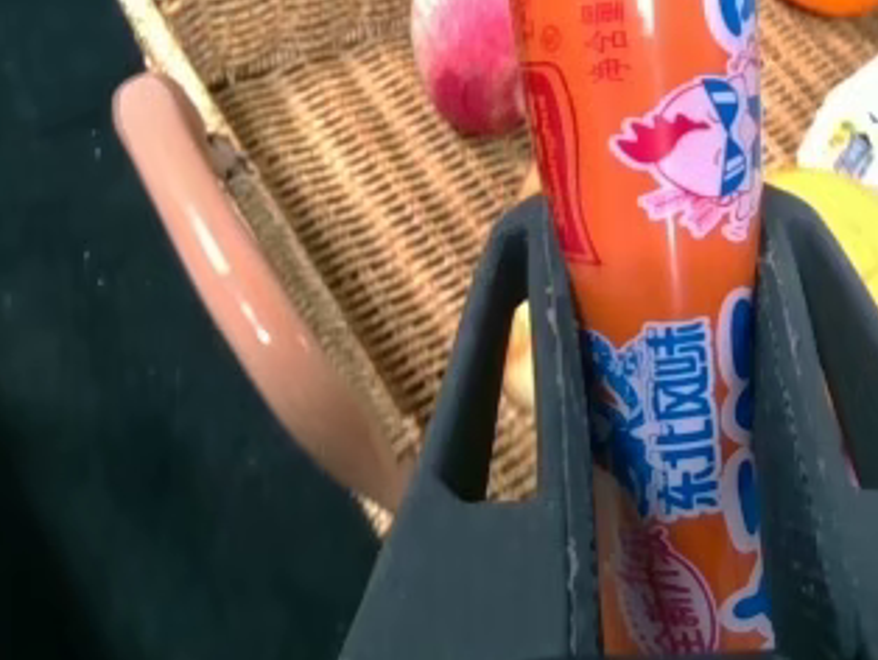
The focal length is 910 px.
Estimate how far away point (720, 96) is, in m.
0.10
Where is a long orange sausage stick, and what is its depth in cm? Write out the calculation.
Location: (636, 57)
Opposite edges: (552, 206), (761, 186)
Size in pixels = √((761 − 552)² + (206 − 186)²) = 210 px
Physical size ≈ 2.4 cm
Distance = focal length × physical size / size in pixels = 910 × 2.4 / 210 = 10.4 cm
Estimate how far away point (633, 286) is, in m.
0.10
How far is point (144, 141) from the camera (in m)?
0.18
